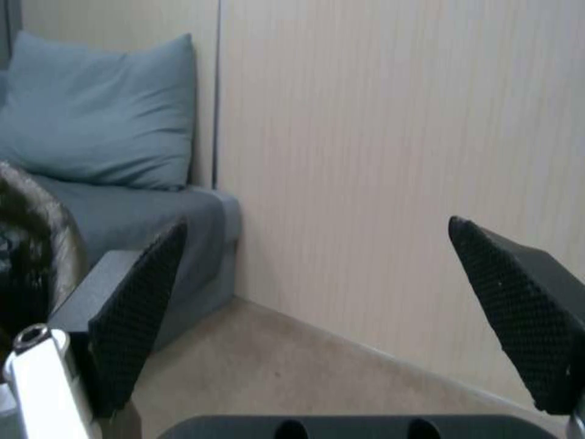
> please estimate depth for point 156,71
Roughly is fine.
approximately 96 cm
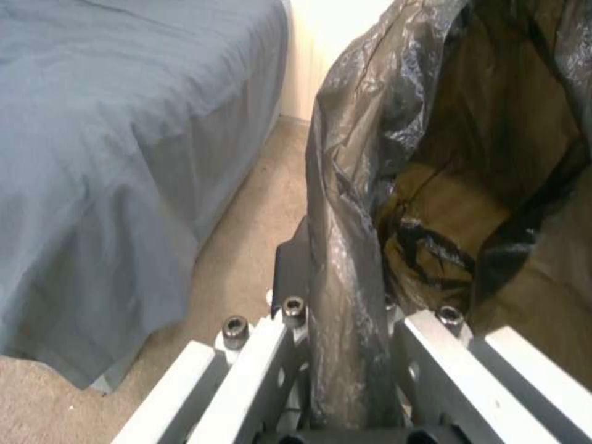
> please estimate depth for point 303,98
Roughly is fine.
approximately 94 cm
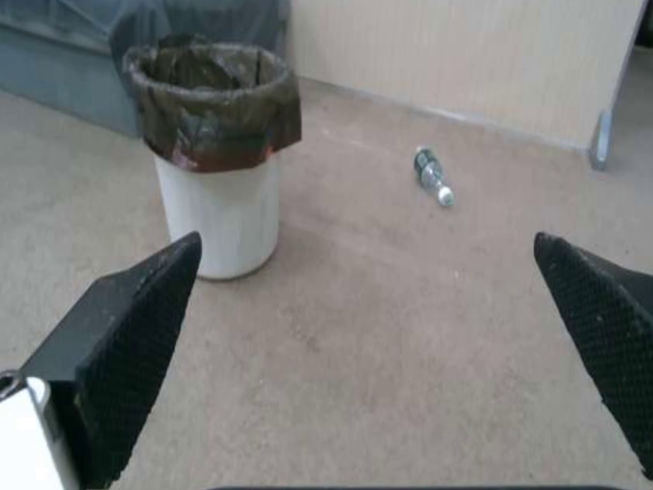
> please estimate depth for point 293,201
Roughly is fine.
approximately 84 cm
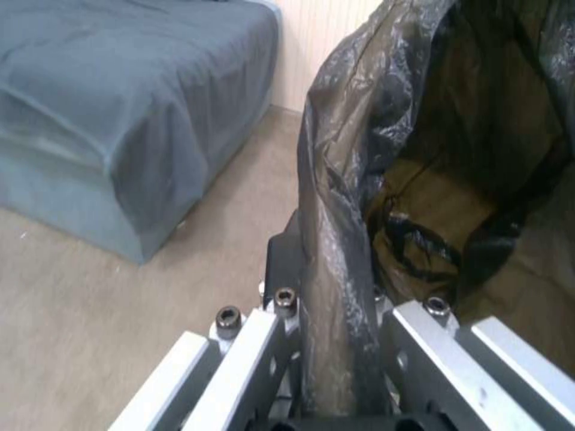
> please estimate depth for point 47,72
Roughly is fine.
approximately 41 cm
